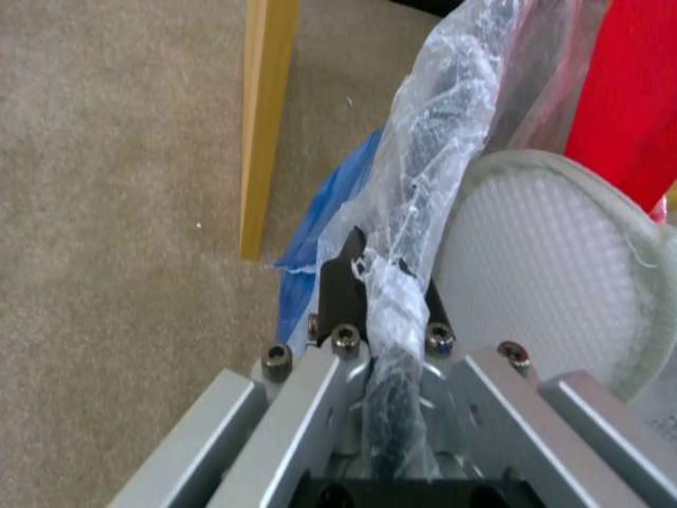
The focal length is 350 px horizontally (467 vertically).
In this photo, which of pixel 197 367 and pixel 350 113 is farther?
pixel 350 113

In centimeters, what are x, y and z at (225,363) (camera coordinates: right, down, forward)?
(-12.9, 9.2, 39.4)

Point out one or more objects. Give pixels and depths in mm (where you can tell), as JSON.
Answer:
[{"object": "white slipper", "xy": [544, 261]}, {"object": "red bag", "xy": [627, 91], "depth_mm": 105}]

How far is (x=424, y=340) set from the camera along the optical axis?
0.320ft

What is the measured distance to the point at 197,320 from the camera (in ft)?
1.327

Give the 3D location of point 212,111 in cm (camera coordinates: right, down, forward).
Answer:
(-19.9, -17.4, 54.5)

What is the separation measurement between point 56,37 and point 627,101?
68.4 cm

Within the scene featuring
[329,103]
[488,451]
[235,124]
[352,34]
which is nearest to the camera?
[488,451]

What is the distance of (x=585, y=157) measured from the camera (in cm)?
12.0

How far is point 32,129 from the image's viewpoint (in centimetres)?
43.7

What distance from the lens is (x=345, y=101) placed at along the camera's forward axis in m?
0.653

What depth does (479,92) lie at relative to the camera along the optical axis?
0.103m

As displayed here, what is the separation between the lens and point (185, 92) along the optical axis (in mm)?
542

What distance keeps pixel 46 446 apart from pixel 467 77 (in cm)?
41.1

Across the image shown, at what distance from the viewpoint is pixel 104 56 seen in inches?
20.54

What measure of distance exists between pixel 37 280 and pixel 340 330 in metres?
0.426

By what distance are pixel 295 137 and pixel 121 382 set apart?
0.366m

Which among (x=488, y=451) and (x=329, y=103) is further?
(x=329, y=103)
